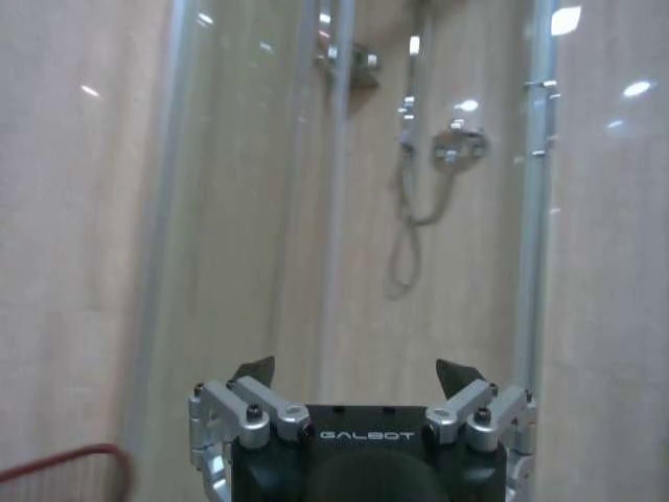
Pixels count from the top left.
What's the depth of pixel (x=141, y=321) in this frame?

77.7 cm

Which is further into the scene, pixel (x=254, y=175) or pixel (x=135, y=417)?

pixel (x=254, y=175)

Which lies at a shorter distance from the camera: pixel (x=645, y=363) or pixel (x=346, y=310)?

pixel (x=645, y=363)

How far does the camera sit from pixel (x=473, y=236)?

129.6 cm

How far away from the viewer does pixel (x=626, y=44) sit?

115.0 cm

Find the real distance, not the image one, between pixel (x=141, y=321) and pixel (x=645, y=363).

143.1 cm

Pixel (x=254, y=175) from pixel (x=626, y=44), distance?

129.6 cm

